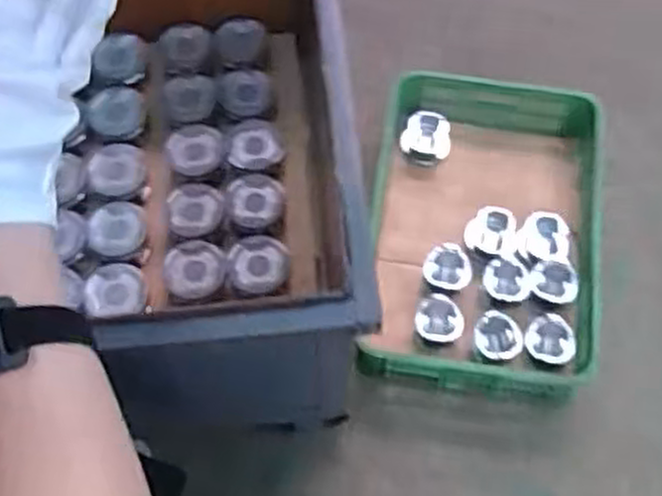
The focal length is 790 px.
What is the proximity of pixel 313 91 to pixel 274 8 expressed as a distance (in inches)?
6.08

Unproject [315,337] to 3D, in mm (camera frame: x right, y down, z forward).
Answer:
(-22, 123, 1077)

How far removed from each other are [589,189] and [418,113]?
1.230ft

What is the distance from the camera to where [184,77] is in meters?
1.318

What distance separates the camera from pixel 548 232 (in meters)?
1.484

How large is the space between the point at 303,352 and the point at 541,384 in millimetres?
466

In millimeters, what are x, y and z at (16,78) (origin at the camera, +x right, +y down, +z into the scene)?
(-158, -85, 401)

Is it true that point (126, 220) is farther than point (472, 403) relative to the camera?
No

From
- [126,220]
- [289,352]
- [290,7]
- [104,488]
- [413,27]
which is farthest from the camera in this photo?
[413,27]

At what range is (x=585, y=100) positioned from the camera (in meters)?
1.549

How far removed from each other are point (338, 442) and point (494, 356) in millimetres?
317

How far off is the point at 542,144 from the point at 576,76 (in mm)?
216

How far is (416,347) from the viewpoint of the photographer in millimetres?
1402

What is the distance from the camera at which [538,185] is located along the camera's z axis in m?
1.564

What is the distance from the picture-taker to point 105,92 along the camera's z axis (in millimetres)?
1301

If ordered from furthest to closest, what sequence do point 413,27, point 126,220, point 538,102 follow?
1. point 413,27
2. point 538,102
3. point 126,220

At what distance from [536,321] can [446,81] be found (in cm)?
52.0

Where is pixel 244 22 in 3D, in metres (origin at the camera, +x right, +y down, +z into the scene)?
(-0.150, -0.394, 1.377)

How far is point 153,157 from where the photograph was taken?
1.278m

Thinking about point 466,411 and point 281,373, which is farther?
point 466,411

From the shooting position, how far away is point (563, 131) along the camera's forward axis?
1.606m

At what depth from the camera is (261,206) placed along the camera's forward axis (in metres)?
1.236

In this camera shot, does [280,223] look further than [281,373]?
Yes
